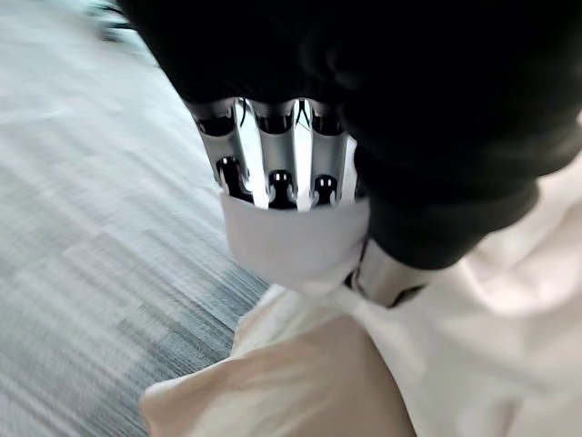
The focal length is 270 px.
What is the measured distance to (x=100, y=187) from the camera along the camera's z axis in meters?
0.851

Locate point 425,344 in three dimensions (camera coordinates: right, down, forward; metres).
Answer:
(0.055, 0.051, 0.120)

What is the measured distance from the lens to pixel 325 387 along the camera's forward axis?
169mm

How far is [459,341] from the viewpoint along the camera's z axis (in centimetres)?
11.2

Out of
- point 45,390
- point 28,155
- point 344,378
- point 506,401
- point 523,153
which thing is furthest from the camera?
point 28,155

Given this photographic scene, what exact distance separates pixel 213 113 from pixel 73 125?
1.194 meters

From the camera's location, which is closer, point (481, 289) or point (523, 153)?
point (523, 153)

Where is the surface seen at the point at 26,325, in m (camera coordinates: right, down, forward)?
(-0.531, 0.192, 0.533)

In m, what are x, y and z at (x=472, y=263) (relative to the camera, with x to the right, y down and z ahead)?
(0.074, 0.015, 0.117)

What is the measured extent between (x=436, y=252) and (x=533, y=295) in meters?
0.072

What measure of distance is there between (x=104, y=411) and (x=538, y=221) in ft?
2.337

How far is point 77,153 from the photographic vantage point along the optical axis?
2.929ft

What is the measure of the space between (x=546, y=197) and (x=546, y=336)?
0.058m

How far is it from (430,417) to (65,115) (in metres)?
1.332

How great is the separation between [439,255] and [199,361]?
72.8 cm

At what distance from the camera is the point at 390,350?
123 millimetres

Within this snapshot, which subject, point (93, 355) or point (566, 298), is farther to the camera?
point (93, 355)

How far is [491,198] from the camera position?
64 millimetres

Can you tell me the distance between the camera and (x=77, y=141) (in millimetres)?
929

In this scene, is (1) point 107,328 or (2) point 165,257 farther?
(2) point 165,257

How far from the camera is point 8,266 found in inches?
22.64

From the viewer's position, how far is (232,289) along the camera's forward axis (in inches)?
34.11

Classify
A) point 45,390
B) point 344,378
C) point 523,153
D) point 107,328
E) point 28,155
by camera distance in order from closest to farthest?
point 523,153, point 344,378, point 45,390, point 107,328, point 28,155
